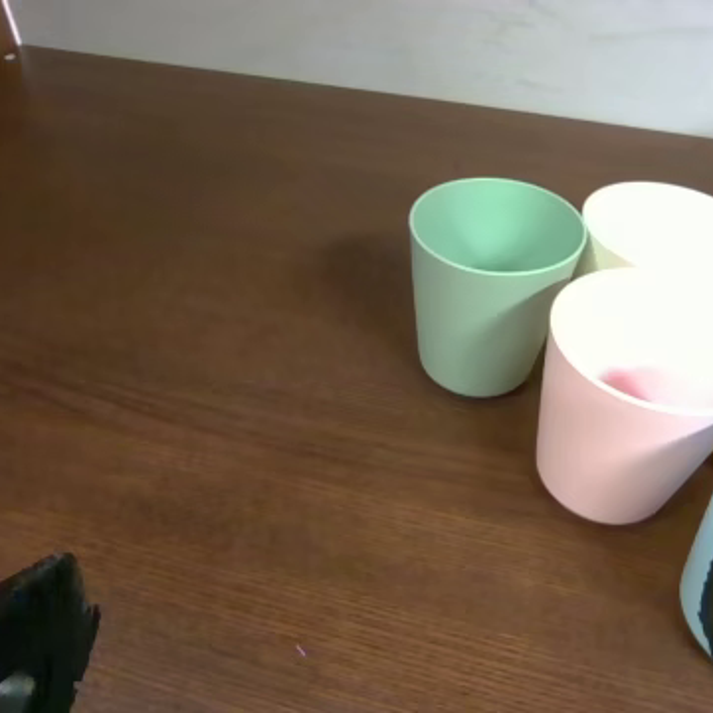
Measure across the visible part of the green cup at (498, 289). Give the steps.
Real size: about 10.2 cm
Edge pixels: (498, 179), (498, 395)
Size in the image = 395 - 179 = 216 px
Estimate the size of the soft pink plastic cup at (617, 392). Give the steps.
Real size: about 9.8 cm
Edge pixels: (541, 478), (706, 293)
Size in the image = sqrt((706 - 541)^2 + (478 - 293)^2) = 248 px
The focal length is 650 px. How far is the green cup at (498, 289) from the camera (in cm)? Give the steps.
Distance = focal length * real size / size in the image = 650 * 10.2 / 216 = 30.7 cm
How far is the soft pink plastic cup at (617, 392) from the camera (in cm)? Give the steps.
Distance = focal length * real size / size in the image = 650 * 9.8 / 248 = 25.7 cm
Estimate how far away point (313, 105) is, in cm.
56.1
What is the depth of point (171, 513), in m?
0.263
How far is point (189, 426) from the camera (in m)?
0.296
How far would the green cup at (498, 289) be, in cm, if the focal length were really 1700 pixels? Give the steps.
Distance = focal length * real size / size in the image = 1700 * 10.2 / 216 = 80.3 cm
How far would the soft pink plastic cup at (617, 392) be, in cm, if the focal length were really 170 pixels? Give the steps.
Distance = focal length * real size / size in the image = 170 * 9.8 / 248 = 6.7 cm
